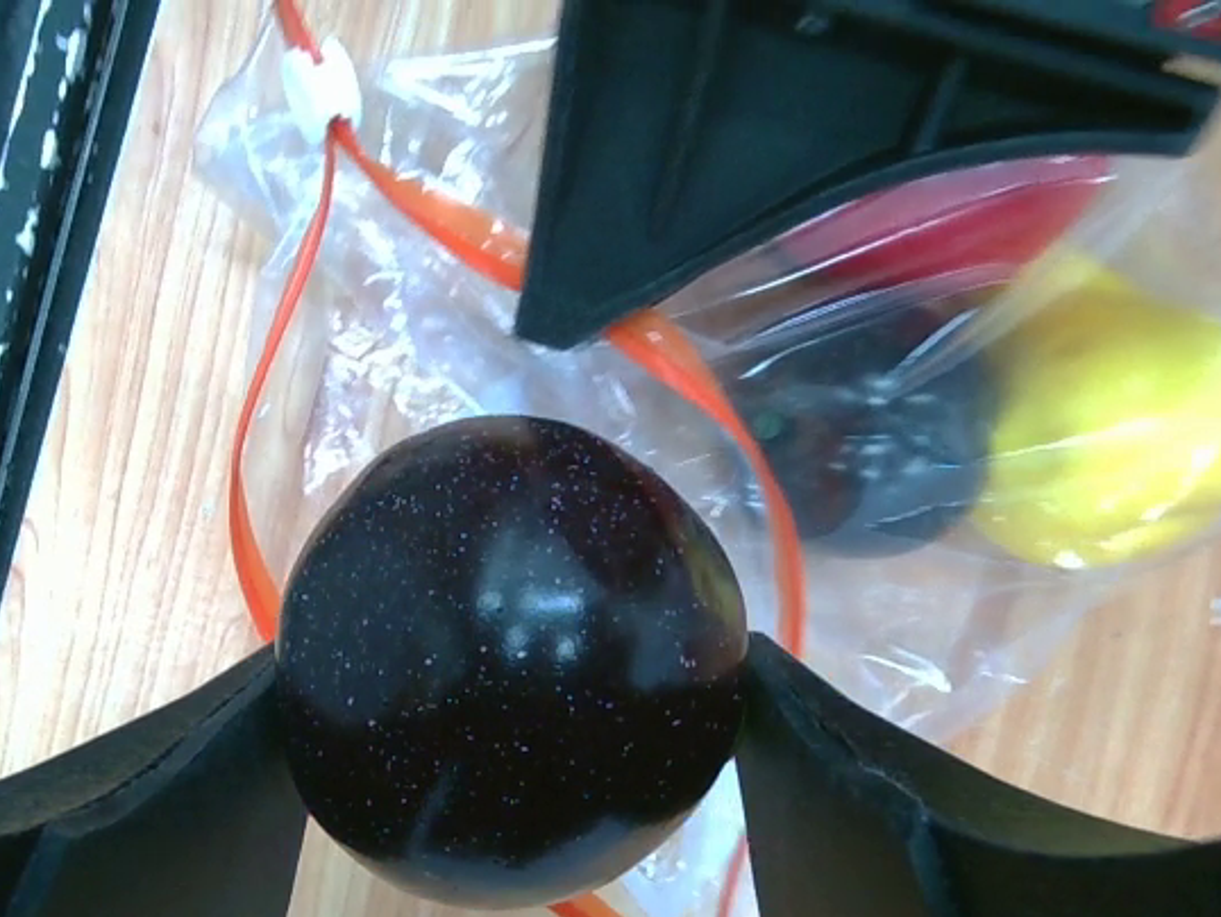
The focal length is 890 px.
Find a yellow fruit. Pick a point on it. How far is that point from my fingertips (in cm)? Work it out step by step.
Where the fingertips would meet: pixel (529, 655), depth ≈ 14.9 cm
Yellow fruit: pixel (1142, 407), depth ≈ 20.5 cm
Ahead = object depth − fingertip depth = 20.5 − 14.9 = 5.6 cm
Right of the fingertips ≈ 14.2 cm
Down from the fingertips ≈ -5.0 cm
Distance = √(ahead² + right² + down²) = √(5.6² + 14.2² + (-5.0)²) = 16.1 cm
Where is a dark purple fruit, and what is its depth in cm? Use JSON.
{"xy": [511, 641], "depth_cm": 10.2}
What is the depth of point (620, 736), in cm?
10.7
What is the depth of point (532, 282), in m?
0.179
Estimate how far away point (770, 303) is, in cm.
22.6
